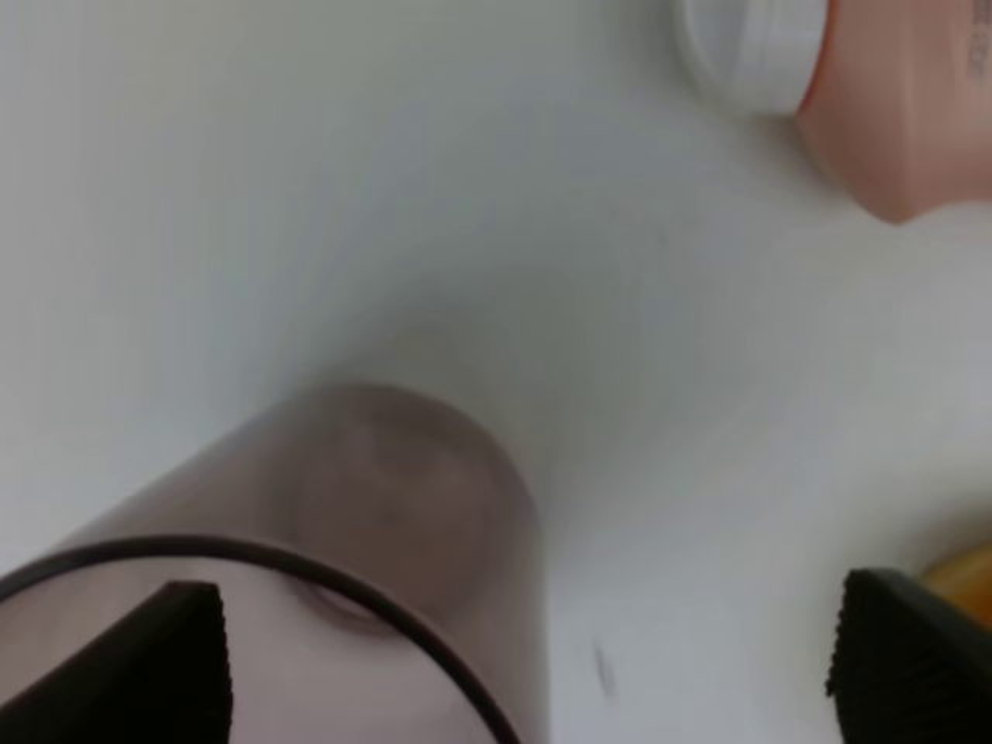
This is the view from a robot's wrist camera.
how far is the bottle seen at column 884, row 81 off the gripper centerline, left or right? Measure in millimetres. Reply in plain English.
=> Relative to the jaws, the side-to-side position of the bottle seen at column 884, row 81 is 54 millimetres right.
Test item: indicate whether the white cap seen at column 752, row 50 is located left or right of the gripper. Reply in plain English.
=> For alignment with the white cap seen at column 752, row 50, the direction of travel is right.
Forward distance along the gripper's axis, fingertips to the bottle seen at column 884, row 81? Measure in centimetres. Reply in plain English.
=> The axial distance from the jaws to the bottle seen at column 884, row 81 is 4.5 centimetres.
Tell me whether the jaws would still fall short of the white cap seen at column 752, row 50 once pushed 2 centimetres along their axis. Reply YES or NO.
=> YES
